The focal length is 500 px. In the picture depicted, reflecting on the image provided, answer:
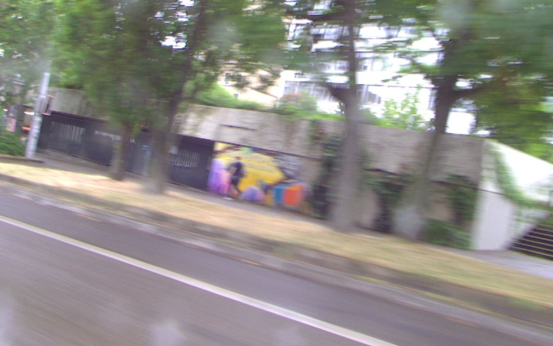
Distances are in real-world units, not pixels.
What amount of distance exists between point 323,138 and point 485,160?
20.1 ft

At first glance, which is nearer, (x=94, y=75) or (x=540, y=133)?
(x=540, y=133)

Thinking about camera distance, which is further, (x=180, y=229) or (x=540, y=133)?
(x=540, y=133)

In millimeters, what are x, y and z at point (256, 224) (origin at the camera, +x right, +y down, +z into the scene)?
(-420, 1023, 10417)

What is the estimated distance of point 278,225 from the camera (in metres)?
10.5

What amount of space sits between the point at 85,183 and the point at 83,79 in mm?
2913

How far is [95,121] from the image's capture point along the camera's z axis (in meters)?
34.8

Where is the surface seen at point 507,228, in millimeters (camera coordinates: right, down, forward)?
(7728, 1792, 16857)

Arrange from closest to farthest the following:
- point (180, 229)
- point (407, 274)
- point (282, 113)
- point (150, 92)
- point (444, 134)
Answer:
point (407, 274), point (180, 229), point (444, 134), point (150, 92), point (282, 113)

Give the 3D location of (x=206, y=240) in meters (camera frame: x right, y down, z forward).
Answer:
(-1.22, 1.11, 8.69)

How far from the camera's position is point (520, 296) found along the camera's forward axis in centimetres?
673

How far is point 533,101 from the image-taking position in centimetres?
1141

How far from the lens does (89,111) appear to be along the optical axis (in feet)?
99.0

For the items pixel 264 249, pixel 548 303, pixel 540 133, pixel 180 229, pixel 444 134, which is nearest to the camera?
pixel 548 303

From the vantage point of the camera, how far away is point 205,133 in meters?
23.6

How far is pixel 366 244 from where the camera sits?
30.4ft

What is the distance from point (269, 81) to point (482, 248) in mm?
8330

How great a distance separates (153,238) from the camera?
885 centimetres

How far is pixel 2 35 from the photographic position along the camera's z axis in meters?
24.1

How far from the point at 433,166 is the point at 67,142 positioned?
1202 inches

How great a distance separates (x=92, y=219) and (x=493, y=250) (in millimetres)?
12463

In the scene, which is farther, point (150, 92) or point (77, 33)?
point (150, 92)

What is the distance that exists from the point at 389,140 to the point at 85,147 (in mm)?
22615
